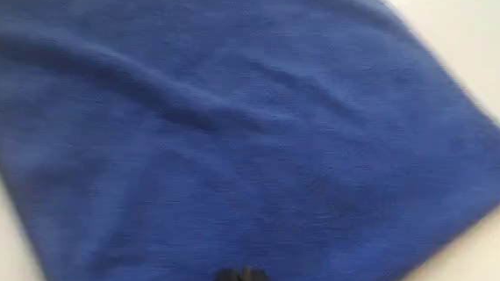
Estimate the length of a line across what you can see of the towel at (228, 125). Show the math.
Physical size ≈ 28.8 cm
Edges: (21, 218), (418, 40)
Size in pixels = sqrt((418 - 21)^2 + (218 - 40)^2) = 435 px
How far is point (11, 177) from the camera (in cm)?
23.0
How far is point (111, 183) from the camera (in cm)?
22.6
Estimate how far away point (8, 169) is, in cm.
23.0
